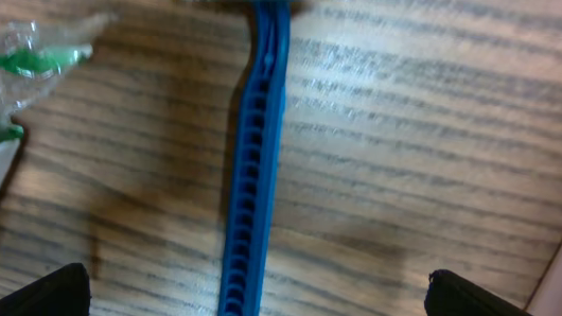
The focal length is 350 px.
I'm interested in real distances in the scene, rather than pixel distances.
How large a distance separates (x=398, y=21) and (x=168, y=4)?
0.062 meters

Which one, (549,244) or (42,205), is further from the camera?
(549,244)

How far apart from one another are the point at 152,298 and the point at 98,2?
0.085 m

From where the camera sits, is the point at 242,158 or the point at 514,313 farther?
the point at 242,158

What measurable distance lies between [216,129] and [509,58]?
8.7cm

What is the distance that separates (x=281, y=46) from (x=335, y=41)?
0.017m

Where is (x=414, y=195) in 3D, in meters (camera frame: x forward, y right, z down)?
(0.106, 0.040, 0.011)

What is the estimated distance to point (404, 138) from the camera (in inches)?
4.04

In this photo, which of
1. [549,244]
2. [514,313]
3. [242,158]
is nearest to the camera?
[514,313]

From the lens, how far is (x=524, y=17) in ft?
0.331

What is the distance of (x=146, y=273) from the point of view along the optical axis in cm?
10.0

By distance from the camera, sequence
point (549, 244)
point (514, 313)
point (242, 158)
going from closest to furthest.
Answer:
point (514, 313)
point (242, 158)
point (549, 244)

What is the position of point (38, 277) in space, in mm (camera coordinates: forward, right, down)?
(96, -71, 35)

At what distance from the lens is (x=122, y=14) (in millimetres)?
87

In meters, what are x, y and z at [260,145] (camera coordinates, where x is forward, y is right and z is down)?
(0.090, -0.006, -0.003)

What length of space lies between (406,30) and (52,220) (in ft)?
0.372

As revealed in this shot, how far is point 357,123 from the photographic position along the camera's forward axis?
0.100 meters

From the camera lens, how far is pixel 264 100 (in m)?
0.089

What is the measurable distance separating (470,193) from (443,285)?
0.033 metres

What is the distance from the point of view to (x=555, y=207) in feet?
0.371

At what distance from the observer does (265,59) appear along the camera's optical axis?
0.089 m

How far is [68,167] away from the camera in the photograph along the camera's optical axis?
92 mm

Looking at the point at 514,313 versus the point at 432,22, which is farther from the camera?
the point at 432,22
